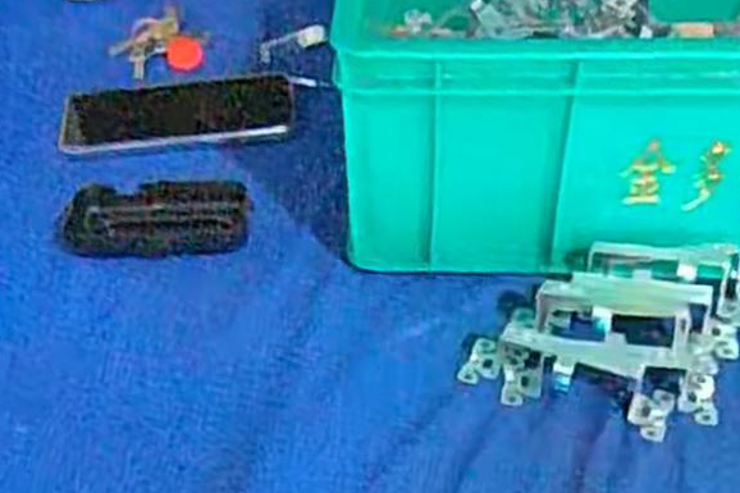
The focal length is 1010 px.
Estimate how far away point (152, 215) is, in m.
0.616
